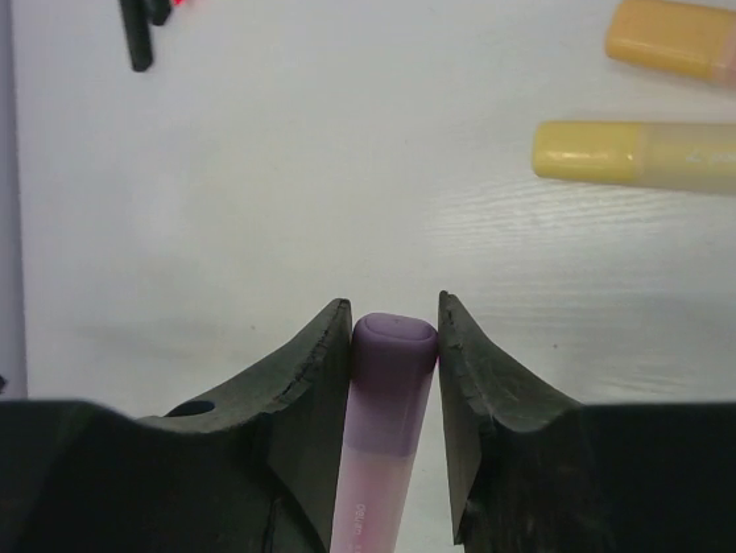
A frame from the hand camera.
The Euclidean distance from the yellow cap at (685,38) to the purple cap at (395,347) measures 141 mm.
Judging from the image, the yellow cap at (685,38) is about 41 mm long.
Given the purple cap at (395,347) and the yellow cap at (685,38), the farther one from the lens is the yellow cap.
